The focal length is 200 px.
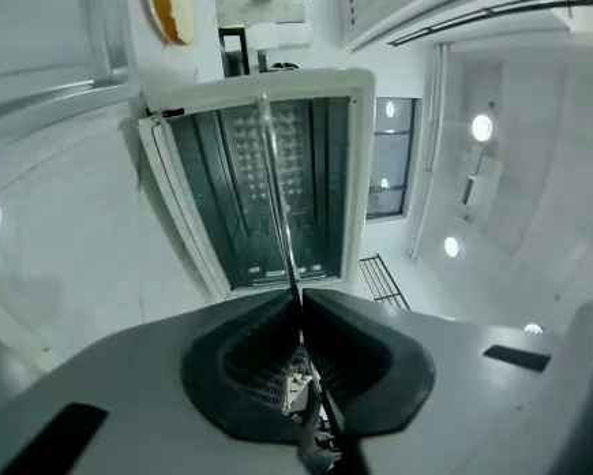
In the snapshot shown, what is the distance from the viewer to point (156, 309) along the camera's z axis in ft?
0.678

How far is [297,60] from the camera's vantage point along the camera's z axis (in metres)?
2.944

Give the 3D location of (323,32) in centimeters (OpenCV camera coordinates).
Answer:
(52.7, -374.9, 261.9)

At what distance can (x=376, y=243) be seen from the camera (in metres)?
5.741

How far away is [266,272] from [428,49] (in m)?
5.518

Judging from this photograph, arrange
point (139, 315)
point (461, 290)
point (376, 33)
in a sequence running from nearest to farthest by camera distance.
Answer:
point (139, 315) < point (376, 33) < point (461, 290)

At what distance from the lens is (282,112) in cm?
37.9

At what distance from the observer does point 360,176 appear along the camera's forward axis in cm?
24.0

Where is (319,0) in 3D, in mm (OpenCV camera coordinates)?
(445, -4246, 2212)

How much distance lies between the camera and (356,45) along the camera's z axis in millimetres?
2648

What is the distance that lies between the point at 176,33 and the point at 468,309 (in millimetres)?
6136

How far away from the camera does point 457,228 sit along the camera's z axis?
4204 millimetres

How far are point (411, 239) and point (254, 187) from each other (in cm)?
631.9

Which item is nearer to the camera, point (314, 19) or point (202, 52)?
point (202, 52)

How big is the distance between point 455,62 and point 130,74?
5412 mm

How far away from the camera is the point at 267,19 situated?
7.276 ft

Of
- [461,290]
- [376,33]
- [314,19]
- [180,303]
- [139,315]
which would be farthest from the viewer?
[461,290]

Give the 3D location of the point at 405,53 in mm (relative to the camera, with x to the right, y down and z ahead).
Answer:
(2343, -3688, 2901)

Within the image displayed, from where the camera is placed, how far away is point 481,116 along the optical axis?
8.795ft

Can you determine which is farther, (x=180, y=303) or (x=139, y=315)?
(x=180, y=303)

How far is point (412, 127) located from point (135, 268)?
564.1 cm

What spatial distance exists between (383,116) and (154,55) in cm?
502.3
